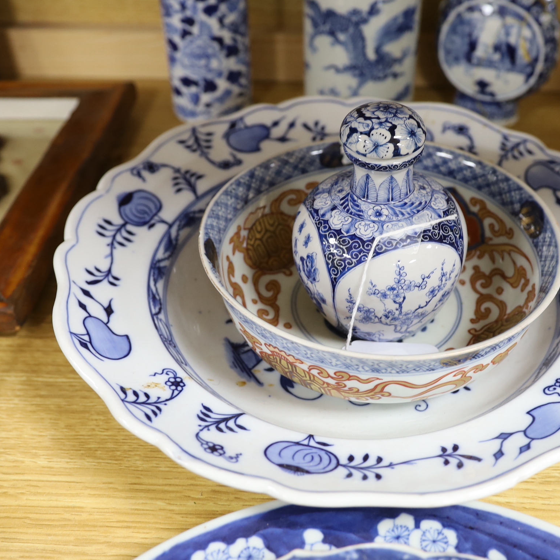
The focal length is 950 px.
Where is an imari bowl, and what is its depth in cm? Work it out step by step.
Position in the image: (455, 329)
Endpoints: (205, 269), (559, 284)
Apparent size = √((559 - 205)² + (284 - 269)²) = 354 px
Actual size ≈ 21.4 cm
Distance = focal length · actual size / apparent size = 950 · 21.4 / 354 = 57.4 cm
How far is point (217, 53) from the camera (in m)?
0.73
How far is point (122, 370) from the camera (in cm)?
49.0
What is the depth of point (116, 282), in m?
0.54
